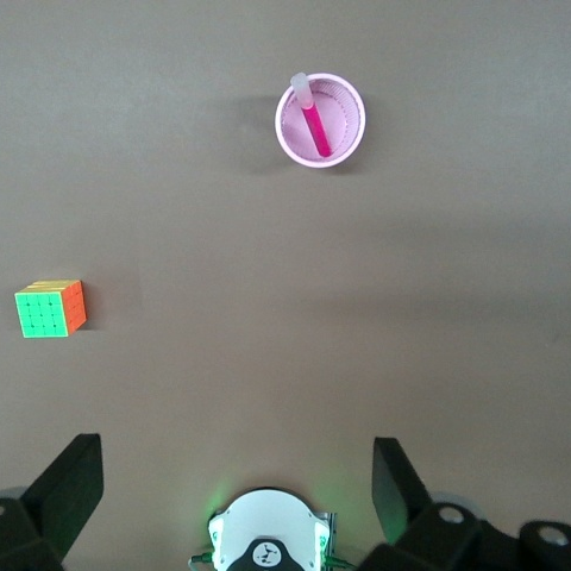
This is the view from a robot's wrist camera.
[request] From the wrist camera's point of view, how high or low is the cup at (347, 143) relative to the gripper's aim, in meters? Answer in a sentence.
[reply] In the wrist camera image, the vertical offset of the cup at (347, 143) from the gripper's pointing line is 0.190 m up.
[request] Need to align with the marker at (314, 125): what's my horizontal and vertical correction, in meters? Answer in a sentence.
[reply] Centering the claw on the marker at (314, 125) means moving it 0.062 m right and 0.211 m up.
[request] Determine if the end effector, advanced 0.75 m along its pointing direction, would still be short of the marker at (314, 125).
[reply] No.
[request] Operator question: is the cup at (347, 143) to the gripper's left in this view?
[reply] No.
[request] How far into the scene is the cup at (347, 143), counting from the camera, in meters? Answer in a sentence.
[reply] From where the picture was taken, the cup at (347, 143) is about 0.491 m away.
